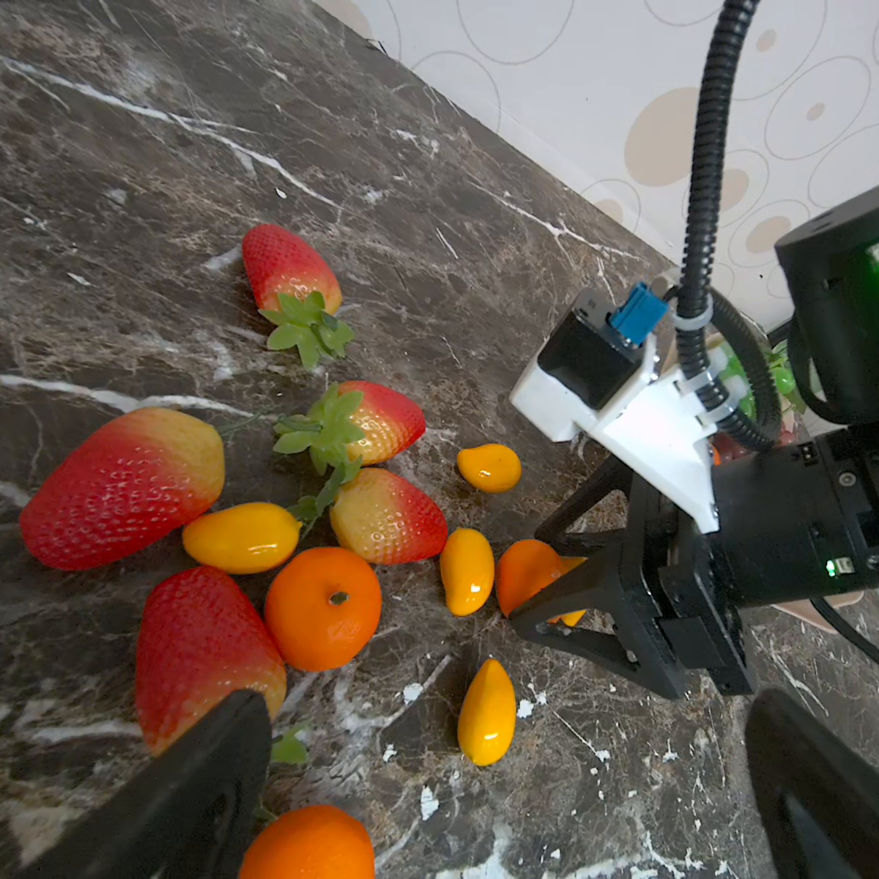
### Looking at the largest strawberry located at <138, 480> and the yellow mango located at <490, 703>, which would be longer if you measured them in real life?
largest strawberry

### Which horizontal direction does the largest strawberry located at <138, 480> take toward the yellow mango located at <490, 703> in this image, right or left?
right

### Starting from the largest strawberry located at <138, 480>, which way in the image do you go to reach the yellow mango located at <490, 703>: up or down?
down

